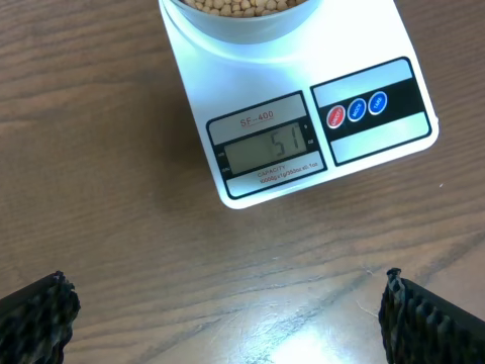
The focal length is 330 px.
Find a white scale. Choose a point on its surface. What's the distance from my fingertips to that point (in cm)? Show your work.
Where the fingertips would meet: at (226, 299), depth: about 9.5 cm
White scale: at (311, 102), depth: about 21.6 cm
Ahead = object depth - fingertip depth = 21.6 - 9.5 = 12.1 cm
Right of the fingertips: about 5.5 cm
Down from the fingertips: about -8.7 cm
Distance = sqrt(ahead^2 + right^2 + down^2) = sqrt(12.1^2 + 5.5^2 + (-8.7)^2) = 15.9 cm
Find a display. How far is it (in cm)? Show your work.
Pixel: (273, 146)
Edge pixels: (229, 160), (302, 136)
Span in pixels = sqrt((302 - 229)^2 + (160 - 136)^2) = 77 px
Real span: about 5.1 cm
Distance from the camera = focal length * real span / span in pixels = 330 * 5.1 / 77 = 21.9 cm
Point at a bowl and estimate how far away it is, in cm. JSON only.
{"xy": [241, 30], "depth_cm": 18.4}
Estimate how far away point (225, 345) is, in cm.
22.3
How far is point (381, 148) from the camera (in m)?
0.215
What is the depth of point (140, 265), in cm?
23.2
